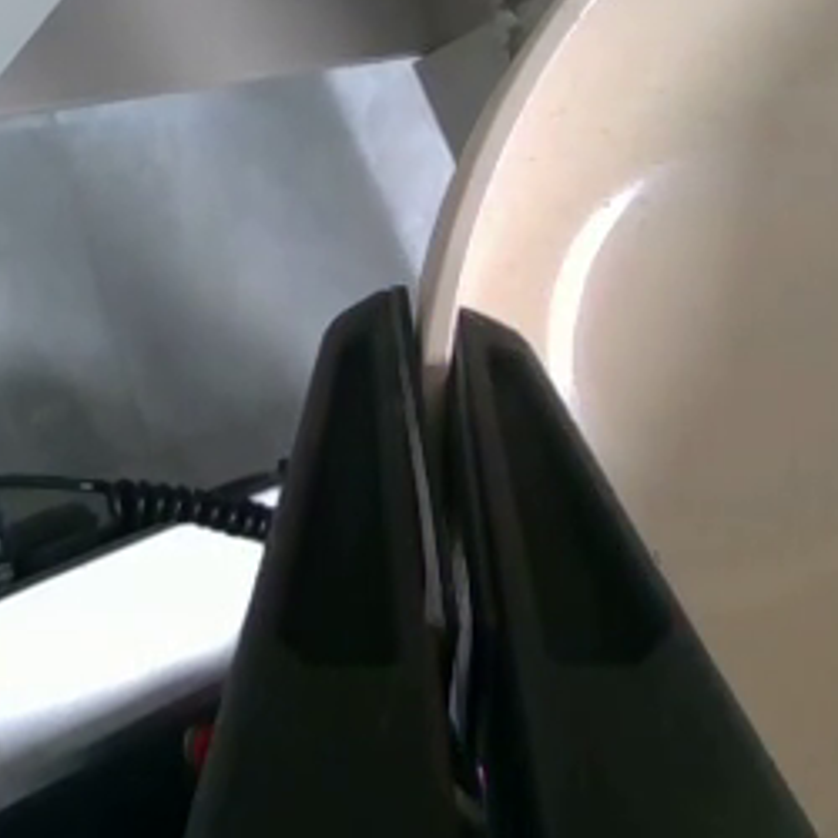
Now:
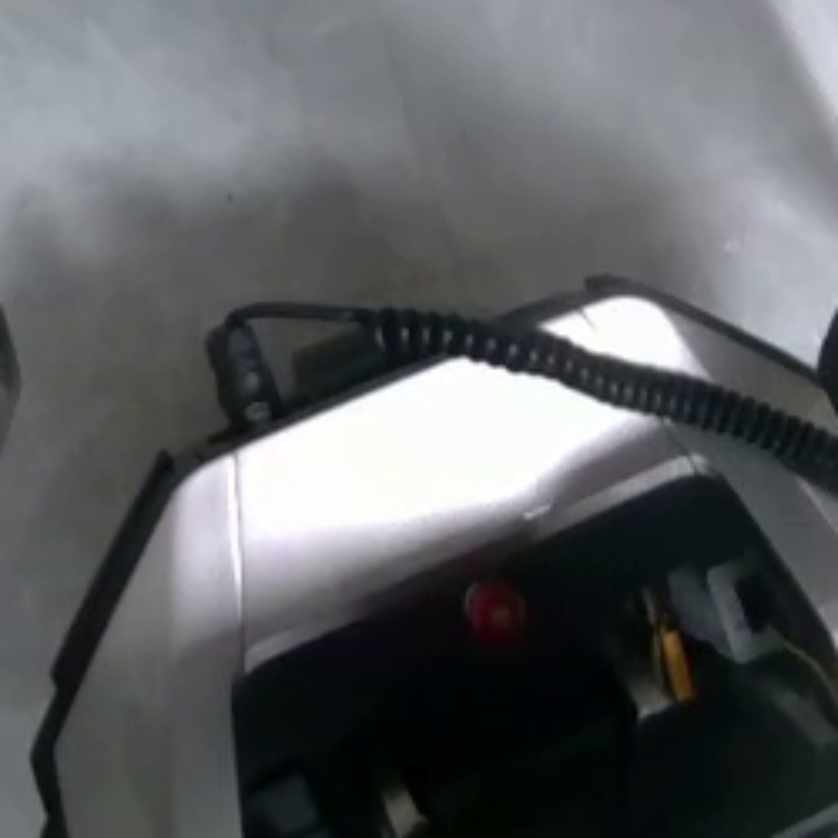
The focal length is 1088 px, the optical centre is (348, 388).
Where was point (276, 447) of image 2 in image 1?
[18, 605]
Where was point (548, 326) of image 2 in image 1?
[257, 498]
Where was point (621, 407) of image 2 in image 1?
hidden
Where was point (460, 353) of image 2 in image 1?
[188, 520]
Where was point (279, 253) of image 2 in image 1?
out of view
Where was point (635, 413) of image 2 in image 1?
hidden
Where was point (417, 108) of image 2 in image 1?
[117, 310]
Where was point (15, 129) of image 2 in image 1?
out of view
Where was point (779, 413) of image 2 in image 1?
hidden
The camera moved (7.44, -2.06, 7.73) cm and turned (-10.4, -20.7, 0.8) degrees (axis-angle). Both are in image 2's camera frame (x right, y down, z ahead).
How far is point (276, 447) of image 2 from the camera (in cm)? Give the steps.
Same point in image 1: (18, 605)
Lens distortion: small
Corrected for the turn = (18, 605) rotated by (10.4, 20.7, -0.8) degrees = (426, 400)
Parallax in x = 426 - 276 = 150 px
Pixels from centre = 426 - 348 = 78 px
Depth = (focal length * move right - pixels from centre * move ahead) / parallax = (1088 * 7.44 - 78 * 7.73) / 150 = (8094.72 - 602.94) / 150 = 7491.78 / 150 = 49.9 cm
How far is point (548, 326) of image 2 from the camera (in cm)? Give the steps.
Same point in image 1: (257, 498)
Lens distortion: small
Corrected for the turn = (257, 498) rotated by (10.4, 20.7, -0.8) degrees = (659, 297)
Parallax in x = 659 - 548 = 111 px
Pixels from centre = 659 - 348 = 311 px
Depth = (focal length * move right - pixels from centre * move ahead) / parallax = (1088 * 7.44 - 311 * 7.73) / 111 = (8094.72 - 2404.03) / 111 = 5690.69 / 111 = 51.3 cm
